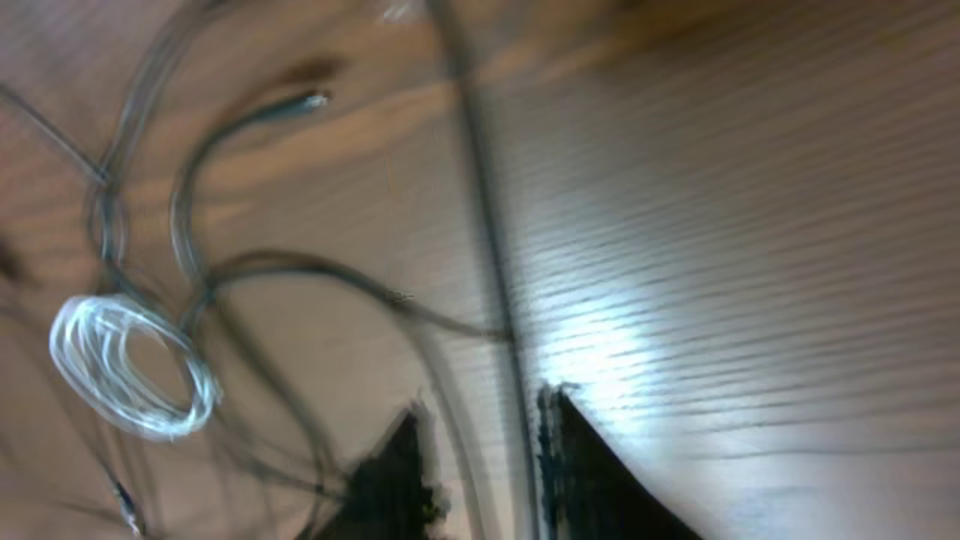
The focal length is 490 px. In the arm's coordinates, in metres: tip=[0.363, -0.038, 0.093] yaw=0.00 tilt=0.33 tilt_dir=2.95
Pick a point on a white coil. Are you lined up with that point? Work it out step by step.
White coil: at (98, 323)
Spot straight below the gripper: (565, 266)
Offset right in the image ≈ -0.290 m
Offset up in the image ≈ -0.076 m
Image right, in the arm's axes = (cos(yaw), sin(yaw)) = (cos(0.00), sin(0.00)) = (1.000, 0.000)
Image up, in the arm's axes = (-sin(yaw), cos(yaw)) = (0.000, 1.000)
Move = offset right × image right + offset up × image up = -0.290 × (1.000, 0.000) + (-0.076) × (0.000, 1.000) = (-0.290, -0.076) m
New position = tip + move = (0.363, -0.038) + (-0.290, -0.076) = (0.073, -0.114) m
Distance to move = √((-0.290)² + (-0.076)²) = 0.300 m
Lined up (within 0.02 m)? 0.300 ≥ 0.02, so no
